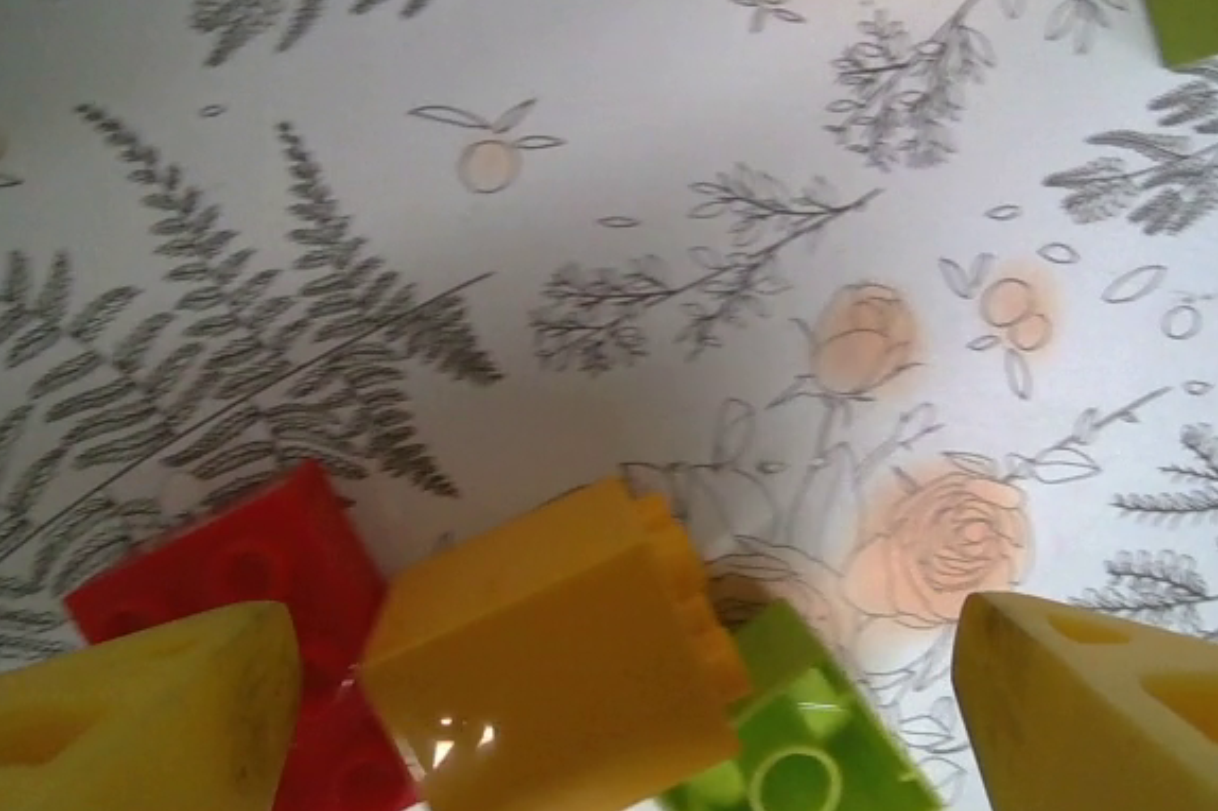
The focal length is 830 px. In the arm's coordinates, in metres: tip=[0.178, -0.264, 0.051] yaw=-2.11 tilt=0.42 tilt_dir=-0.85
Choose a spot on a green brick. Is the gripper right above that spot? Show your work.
Green brick: at (794, 767)
Spot straight below the gripper: (618, 613)
Error right in the image ≈ 0.027 m
Error up in the image ≈ -0.030 m
Image right, in the arm's axes = (cos(yaw), sin(yaw)) = (cos(-2.11), sin(-2.11)) = (-0.513, -0.858)
Image up, in the arm's axes = (-sin(yaw), cos(yaw)) = (0.858, -0.513)
Move = error right × image right + error up × image up = 0.027 × (-0.513, -0.858) + (-0.030) × (0.858, -0.513) = (-0.040, -0.008) m
Target = tip + move = (0.178, -0.264) + (-0.040, -0.008) = (0.138, -0.272) m
Distance to move = √((-0.040)² + (-0.008)²) = 0.041 m
Lined up (within 0.02 m)? 0.041 ≥ 0.02, so no
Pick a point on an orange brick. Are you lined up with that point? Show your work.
Orange brick: at (548, 671)
Spot straight below the gripper: (618, 613)
Error right in the image ≈ -0.008 m
Error up in the image ≈ -0.006 m
Image right, in the arm's axes = (cos(yaw), sin(yaw)) = (cos(-2.11), sin(-2.11)) = (-0.513, -0.858)
Image up, in the arm's axes = (-sin(yaw), cos(yaw)) = (0.858, -0.513)
Move = error right × image right + error up × image up = -0.008 × (-0.513, -0.858) + (-0.006) × (0.858, -0.513) = (-0.001, 0.010) m
Target = tip + move = (0.178, -0.264) + (-0.001, 0.010) = (0.177, -0.254) m
Distance to move = √((-0.001)² + 0.010²) = 0.010 m
Lined up (within 0.02 m)? 0.010 < 0.02, so yes
